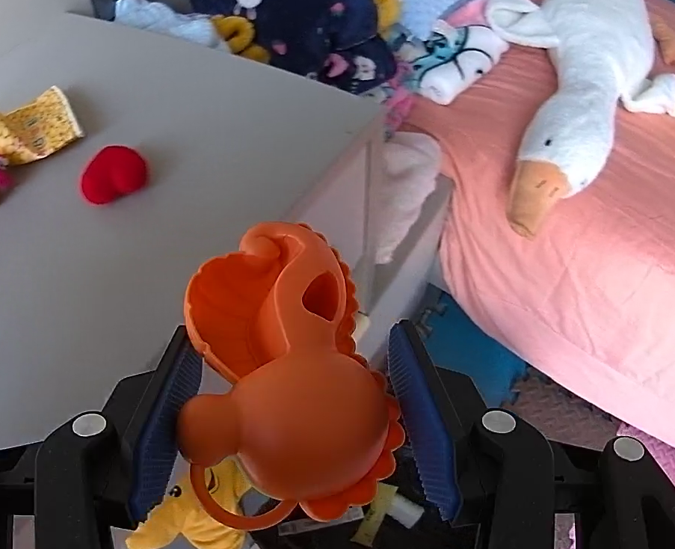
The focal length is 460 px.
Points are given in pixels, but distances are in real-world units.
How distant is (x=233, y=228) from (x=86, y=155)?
15.0 cm

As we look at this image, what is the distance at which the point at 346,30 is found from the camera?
0.503 meters

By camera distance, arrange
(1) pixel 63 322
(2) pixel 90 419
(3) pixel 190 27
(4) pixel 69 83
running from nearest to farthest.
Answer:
(2) pixel 90 419
(1) pixel 63 322
(4) pixel 69 83
(3) pixel 190 27

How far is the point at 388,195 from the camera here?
63.1 cm

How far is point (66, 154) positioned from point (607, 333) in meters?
0.826

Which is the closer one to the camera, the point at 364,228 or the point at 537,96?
the point at 364,228

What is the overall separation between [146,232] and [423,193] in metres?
0.473

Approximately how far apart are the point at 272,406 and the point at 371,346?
0.636 meters

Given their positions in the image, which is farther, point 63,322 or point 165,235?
point 165,235

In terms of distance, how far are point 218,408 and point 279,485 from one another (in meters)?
0.021

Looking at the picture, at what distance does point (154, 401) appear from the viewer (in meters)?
0.083

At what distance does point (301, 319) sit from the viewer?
0.349 feet

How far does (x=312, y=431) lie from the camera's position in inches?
3.51

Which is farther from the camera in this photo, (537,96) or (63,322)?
(537,96)

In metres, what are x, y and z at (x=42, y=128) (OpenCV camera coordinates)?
(-0.244, -0.116, 0.308)

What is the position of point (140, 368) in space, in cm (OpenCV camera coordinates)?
(-10.2, 5.1, 22.1)

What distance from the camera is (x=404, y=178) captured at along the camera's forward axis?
2.117ft

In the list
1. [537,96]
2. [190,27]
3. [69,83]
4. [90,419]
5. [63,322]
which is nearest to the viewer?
[90,419]

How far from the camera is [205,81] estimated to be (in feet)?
1.148

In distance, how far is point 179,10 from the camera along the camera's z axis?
627mm

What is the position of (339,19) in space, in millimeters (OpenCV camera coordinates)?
(8, -305, 490)

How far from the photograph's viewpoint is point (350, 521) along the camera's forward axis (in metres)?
0.784

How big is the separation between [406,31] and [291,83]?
0.453 meters
